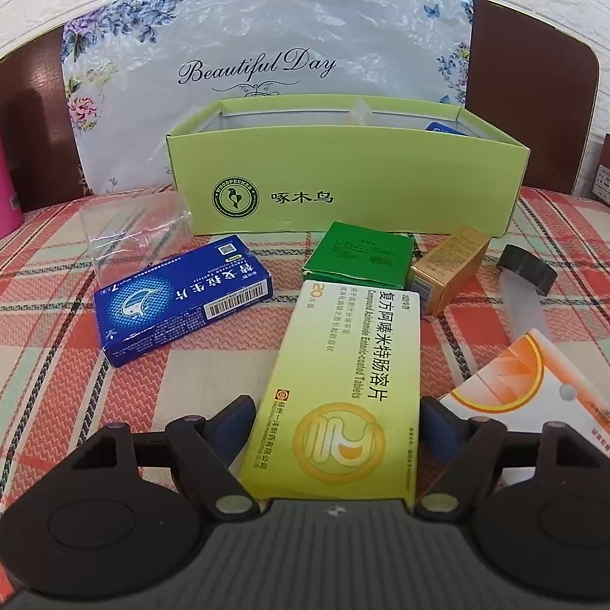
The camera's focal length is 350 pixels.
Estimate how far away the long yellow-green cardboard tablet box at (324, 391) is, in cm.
14.3
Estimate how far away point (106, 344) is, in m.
0.160
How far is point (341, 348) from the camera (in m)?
0.153
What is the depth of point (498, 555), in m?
0.043
